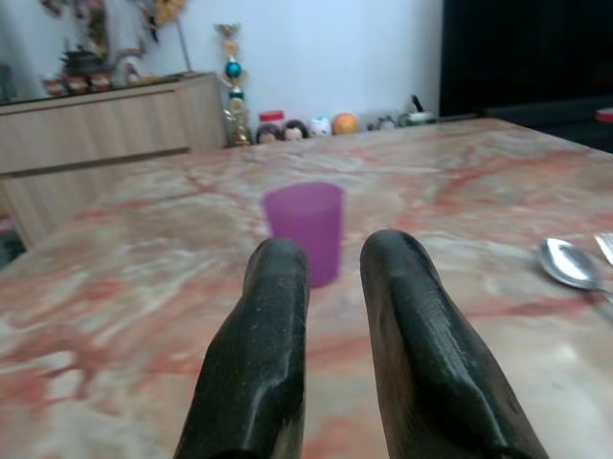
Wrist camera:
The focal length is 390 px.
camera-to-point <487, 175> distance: 0.587 m
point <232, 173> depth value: 0.758 m
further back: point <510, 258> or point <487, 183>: point <487, 183>
